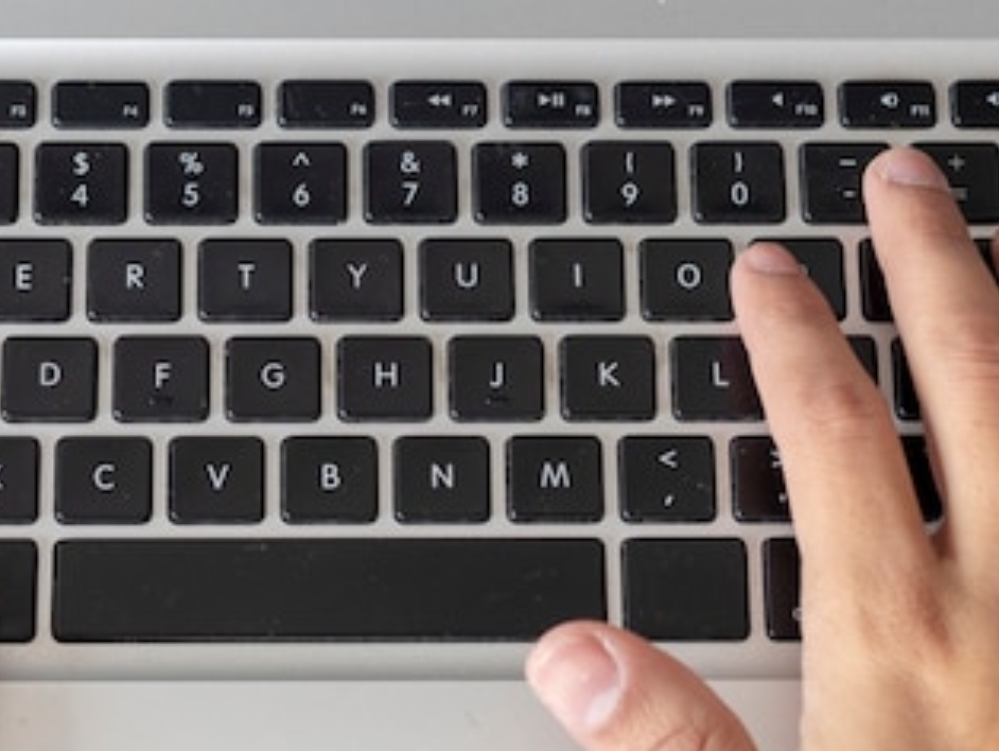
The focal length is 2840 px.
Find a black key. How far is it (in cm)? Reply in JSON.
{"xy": [329, 590], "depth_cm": 47.5}
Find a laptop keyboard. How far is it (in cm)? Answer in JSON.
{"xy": [272, 322], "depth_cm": 48.4}
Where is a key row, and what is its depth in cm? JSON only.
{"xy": [249, 275], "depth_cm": 48.5}
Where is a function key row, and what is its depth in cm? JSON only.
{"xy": [364, 106], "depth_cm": 49.5}
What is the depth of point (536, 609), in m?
0.474
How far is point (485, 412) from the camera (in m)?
0.480
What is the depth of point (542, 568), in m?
0.475
